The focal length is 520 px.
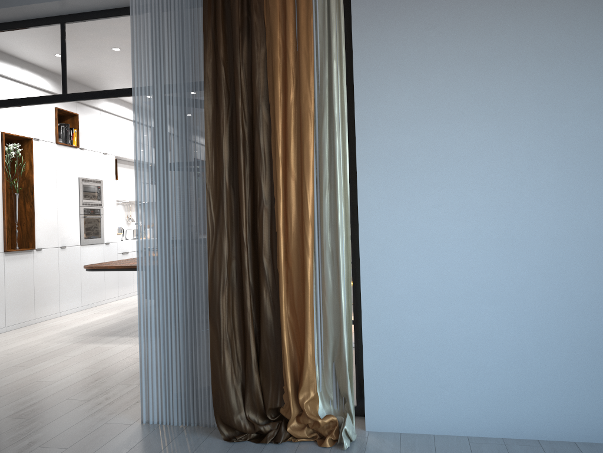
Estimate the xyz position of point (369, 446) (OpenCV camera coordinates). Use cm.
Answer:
(36, 124, 278)

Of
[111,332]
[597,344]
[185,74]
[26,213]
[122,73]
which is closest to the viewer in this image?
[597,344]

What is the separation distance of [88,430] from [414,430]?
1921 mm

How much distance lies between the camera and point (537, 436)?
2.80 meters

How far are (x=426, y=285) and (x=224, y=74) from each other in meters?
1.67

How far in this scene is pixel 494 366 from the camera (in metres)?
2.85

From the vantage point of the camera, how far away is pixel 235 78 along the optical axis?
3.00 meters

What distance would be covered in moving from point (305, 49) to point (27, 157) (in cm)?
518

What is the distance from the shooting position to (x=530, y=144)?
2817 millimetres

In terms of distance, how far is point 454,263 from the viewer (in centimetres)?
289

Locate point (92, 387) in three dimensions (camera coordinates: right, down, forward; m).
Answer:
(-1.59, 1.32, 3.96)

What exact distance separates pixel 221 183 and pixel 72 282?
5423mm

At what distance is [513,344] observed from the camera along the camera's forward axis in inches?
111

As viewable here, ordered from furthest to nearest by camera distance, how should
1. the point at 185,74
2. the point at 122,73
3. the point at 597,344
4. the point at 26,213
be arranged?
the point at 26,213
the point at 122,73
the point at 185,74
the point at 597,344

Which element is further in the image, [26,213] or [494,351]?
[26,213]

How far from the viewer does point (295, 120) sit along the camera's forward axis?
3004 millimetres

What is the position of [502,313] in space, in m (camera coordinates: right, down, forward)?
(1.09, 0.55, 2.84)

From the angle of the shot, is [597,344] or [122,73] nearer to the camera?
[597,344]

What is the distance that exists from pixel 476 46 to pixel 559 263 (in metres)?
1.26

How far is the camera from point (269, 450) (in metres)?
2.77

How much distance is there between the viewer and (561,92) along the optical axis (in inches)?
110

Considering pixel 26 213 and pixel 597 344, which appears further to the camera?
pixel 26 213

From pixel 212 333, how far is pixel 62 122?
603cm
